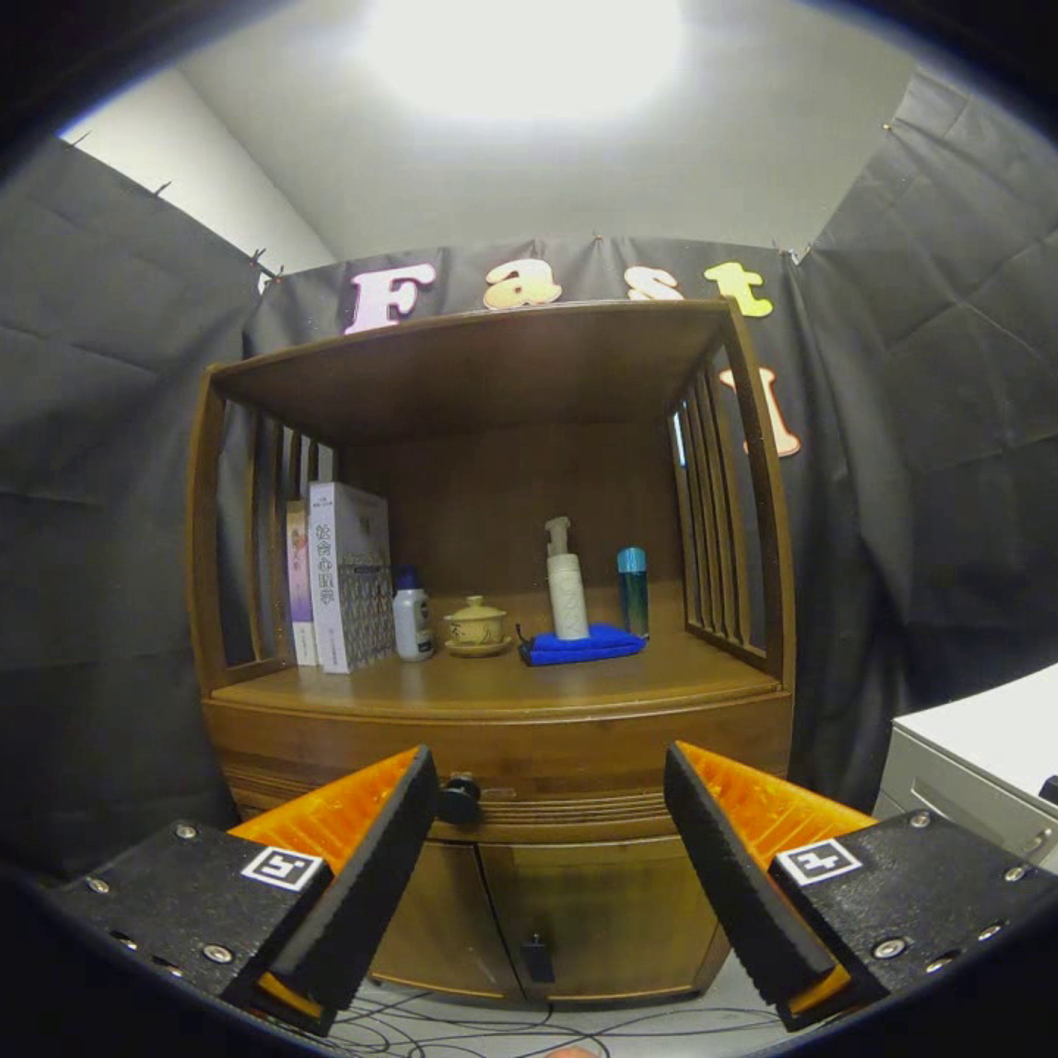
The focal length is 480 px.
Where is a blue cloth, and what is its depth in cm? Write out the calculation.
Pixel: (548, 651)
Opposite edges: (520, 652), (637, 636)
Apparent size = sqrt((637 - 520)^2 + (652 - 636)^2) = 118 px
Real size: about 13.3 cm
Depth = focal length * real size / apparent size = 480 * 13.3 / 118 = 54.1 cm
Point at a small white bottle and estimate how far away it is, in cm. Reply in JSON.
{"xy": [410, 600], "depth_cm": 56.9}
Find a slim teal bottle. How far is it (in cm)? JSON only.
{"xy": [632, 567], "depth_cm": 59.2}
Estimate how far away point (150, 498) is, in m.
0.804
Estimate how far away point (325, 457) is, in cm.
69.2
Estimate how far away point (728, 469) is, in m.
0.443
